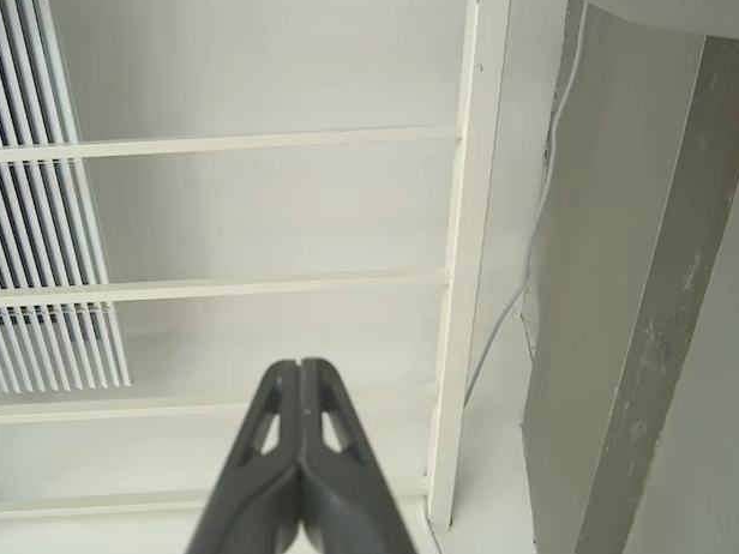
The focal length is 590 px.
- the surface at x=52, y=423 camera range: 99.3 cm
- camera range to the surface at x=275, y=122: 97.0 cm
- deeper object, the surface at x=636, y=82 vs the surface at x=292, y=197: the surface at x=292, y=197
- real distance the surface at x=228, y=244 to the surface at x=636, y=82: 64.9 cm
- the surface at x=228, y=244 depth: 103.6 cm
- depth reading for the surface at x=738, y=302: 68.6 cm
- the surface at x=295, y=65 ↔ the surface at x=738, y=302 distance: 67.4 cm
